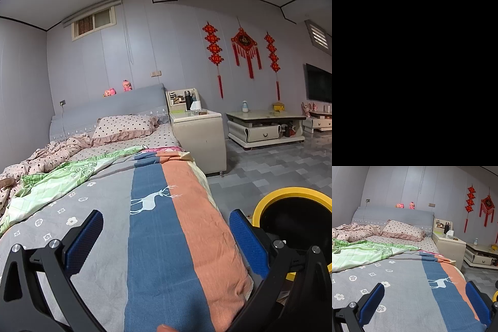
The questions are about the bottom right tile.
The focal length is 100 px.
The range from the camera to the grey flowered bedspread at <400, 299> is 0.375 meters.
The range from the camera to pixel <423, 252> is 0.939 meters.
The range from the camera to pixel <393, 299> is 0.370 meters.
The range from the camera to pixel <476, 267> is 2.036 meters.
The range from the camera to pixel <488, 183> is 1.948 meters.
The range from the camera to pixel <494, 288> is 1.237 meters.
